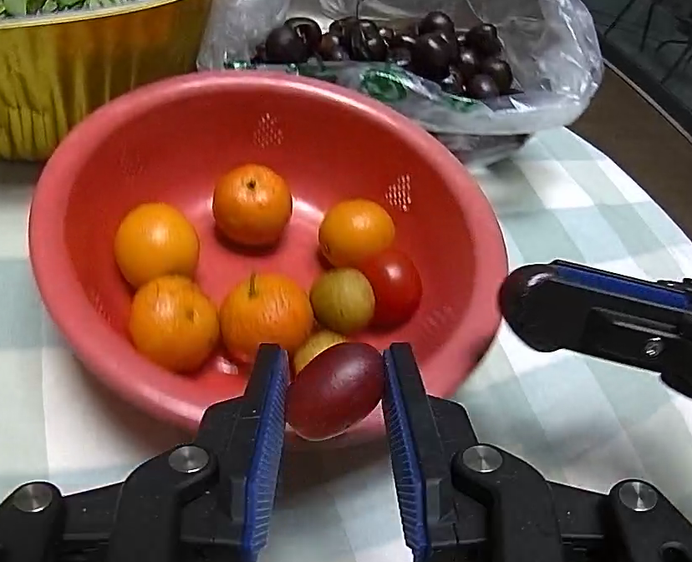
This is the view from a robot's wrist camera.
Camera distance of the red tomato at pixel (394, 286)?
23 centimetres.

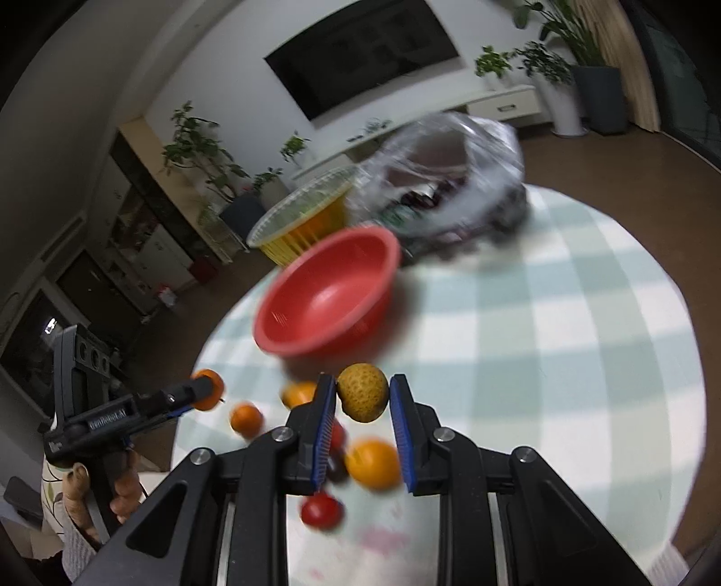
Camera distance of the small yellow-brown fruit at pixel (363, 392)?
11 centimetres.

